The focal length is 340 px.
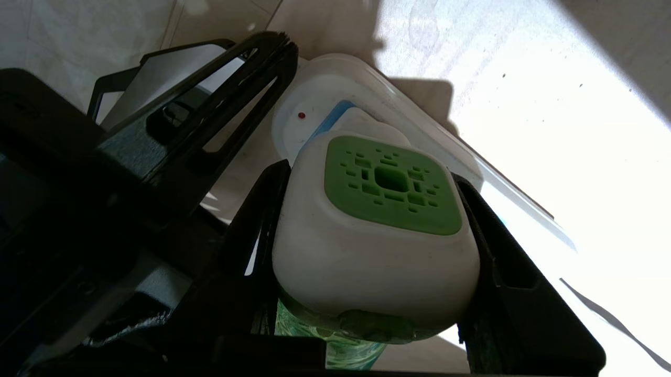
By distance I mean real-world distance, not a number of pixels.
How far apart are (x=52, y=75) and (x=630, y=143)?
4.163 ft

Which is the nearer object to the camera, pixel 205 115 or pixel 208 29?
pixel 205 115

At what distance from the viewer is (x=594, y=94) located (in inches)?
6.34

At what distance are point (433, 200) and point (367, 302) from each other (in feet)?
0.10

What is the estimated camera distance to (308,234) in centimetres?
7.7

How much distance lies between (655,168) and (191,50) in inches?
26.98

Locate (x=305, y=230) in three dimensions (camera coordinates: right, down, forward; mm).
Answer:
(-7, 9, 78)

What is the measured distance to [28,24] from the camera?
2.910ft

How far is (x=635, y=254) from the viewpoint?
0.20m

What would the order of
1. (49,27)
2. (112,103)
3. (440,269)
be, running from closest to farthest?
(440,269)
(112,103)
(49,27)

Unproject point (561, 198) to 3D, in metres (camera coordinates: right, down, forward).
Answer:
(0.126, 0.005, 0.188)

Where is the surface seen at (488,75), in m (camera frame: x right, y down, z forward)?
(0.072, -0.054, 0.159)

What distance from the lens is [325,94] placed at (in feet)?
0.52

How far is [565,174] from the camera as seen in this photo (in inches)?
7.15

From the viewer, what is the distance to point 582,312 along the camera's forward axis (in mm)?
223

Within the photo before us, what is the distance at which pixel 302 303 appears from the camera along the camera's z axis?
7.8cm

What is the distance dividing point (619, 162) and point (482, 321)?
0.16m

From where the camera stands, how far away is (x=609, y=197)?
0.610 ft

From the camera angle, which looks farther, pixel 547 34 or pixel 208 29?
pixel 208 29

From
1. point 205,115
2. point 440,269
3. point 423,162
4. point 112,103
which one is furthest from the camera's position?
point 112,103

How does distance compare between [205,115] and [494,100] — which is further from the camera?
[494,100]

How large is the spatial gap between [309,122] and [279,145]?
0.02 metres

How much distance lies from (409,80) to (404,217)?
10.2 cm
